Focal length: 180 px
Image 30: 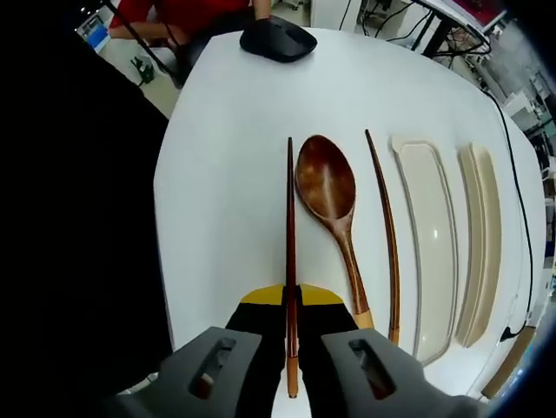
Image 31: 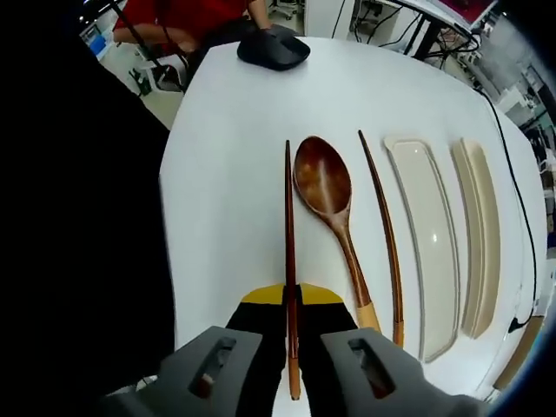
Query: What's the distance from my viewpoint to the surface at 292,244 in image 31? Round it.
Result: Looks like 13 cm.
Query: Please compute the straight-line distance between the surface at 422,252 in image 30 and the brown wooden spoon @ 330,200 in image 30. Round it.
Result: Straight line: 10 cm.
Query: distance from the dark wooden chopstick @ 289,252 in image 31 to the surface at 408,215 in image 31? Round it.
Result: It's about 10 cm.
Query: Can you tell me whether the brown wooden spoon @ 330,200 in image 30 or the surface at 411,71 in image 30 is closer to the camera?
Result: The brown wooden spoon @ 330,200 in image 30 is the nearer one.
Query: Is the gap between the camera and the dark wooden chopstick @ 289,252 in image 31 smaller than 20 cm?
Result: yes
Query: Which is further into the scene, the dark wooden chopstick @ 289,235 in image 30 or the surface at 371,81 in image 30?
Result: It's the surface at 371,81 in image 30.
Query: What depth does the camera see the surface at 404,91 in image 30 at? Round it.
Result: Depth: 15 cm.
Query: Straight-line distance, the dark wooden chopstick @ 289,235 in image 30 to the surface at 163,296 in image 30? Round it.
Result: Best guess: 13 cm.
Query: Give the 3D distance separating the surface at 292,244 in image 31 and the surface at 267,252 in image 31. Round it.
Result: That's roughly 2 cm.
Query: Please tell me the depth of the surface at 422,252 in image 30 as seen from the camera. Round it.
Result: Estimated at 12 cm.
